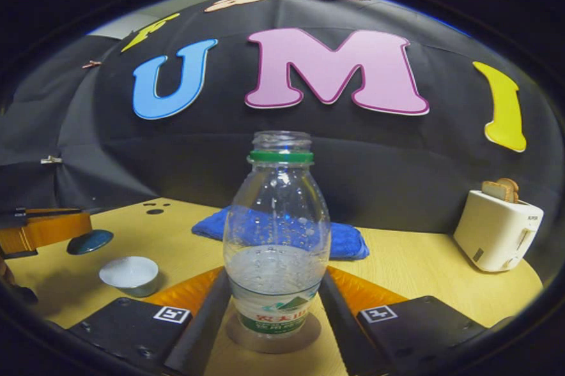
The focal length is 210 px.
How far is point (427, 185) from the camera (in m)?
0.466
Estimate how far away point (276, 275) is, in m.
0.112
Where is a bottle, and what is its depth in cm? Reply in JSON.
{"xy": [278, 223], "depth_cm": 10.9}
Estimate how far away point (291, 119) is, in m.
0.513
